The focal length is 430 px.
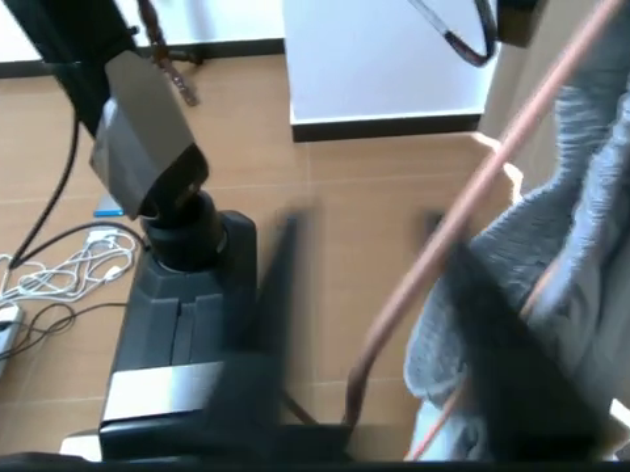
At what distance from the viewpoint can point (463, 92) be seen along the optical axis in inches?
68.64

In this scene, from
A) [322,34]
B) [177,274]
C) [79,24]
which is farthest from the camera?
[322,34]

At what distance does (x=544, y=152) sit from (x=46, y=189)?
185.7cm

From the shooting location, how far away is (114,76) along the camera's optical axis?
1.126 feet

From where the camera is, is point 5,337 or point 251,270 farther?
point 5,337

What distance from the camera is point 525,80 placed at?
1171 mm

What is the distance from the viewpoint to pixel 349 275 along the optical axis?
4.562 ft

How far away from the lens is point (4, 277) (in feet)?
4.922

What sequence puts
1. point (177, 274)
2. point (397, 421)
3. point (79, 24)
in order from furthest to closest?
point (397, 421), point (177, 274), point (79, 24)

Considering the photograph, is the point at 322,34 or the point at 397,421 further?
the point at 322,34

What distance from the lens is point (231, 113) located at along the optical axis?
2.112m

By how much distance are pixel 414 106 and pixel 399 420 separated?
1.283 m

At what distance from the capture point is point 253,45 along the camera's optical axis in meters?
2.448

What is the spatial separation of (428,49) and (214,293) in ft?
4.823

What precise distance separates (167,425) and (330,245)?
1103mm

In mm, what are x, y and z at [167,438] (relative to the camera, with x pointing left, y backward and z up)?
(141, -411, -194)

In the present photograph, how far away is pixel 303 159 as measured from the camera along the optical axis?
181.7cm

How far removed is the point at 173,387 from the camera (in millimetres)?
435

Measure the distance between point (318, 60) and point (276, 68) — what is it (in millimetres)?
764

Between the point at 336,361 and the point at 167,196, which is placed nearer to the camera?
the point at 167,196

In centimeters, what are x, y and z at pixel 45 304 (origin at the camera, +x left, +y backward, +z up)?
(87.1, -141.1, -22.3)

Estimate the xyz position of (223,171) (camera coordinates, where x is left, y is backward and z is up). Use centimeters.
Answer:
(38.3, -182.5, 27.5)

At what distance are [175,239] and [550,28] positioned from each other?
1025 millimetres
